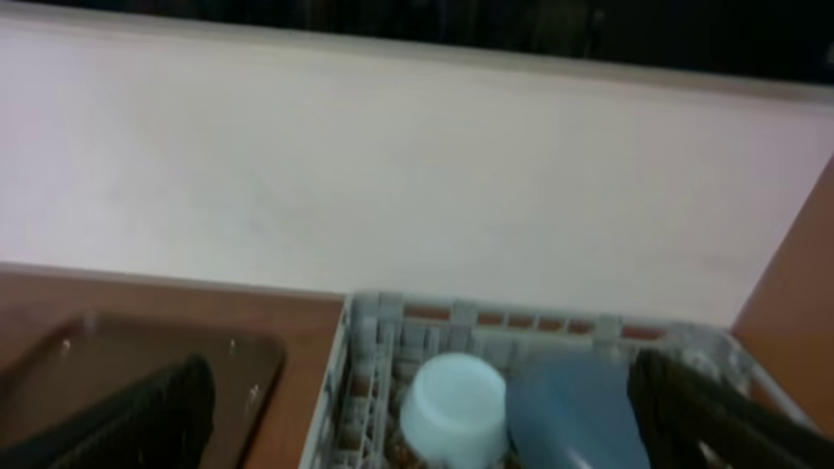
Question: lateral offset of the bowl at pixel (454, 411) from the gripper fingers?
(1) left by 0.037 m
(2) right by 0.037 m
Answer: 2

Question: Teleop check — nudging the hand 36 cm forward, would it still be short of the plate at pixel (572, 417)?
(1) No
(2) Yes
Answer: 1

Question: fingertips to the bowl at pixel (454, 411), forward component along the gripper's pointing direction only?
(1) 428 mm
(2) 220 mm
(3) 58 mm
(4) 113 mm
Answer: 2

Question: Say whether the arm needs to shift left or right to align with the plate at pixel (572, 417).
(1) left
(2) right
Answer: 2

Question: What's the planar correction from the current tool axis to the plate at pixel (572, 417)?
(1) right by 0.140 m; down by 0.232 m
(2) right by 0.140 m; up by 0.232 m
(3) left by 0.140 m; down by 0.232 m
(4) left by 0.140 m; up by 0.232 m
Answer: 1

